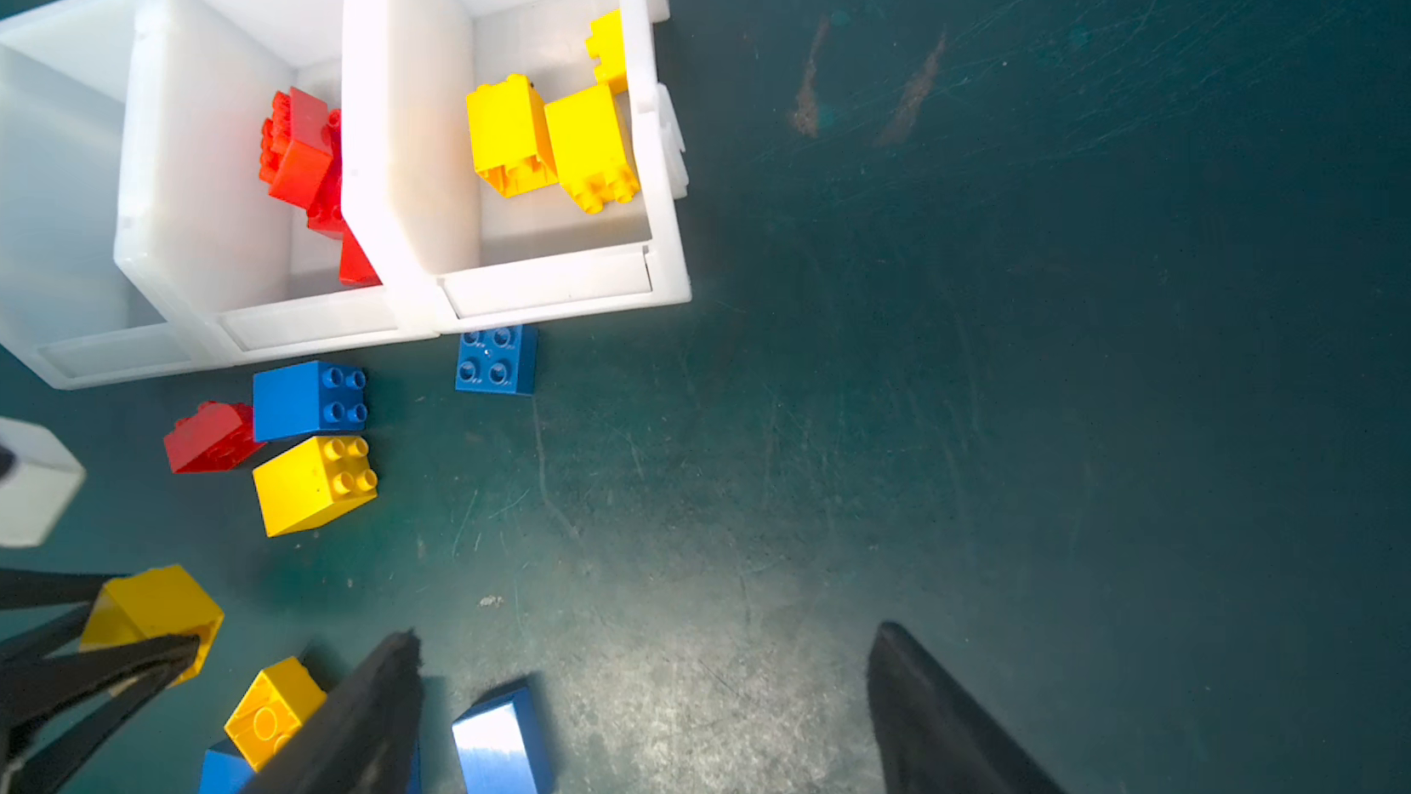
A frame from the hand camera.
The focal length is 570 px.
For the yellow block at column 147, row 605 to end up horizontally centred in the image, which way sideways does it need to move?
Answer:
Right
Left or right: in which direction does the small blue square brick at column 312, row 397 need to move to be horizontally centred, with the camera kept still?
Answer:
Right
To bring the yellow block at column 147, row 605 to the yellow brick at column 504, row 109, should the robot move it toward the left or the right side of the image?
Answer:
Right
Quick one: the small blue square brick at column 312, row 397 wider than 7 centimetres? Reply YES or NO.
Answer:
NO
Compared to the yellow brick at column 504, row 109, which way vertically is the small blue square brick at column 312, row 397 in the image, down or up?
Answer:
Down
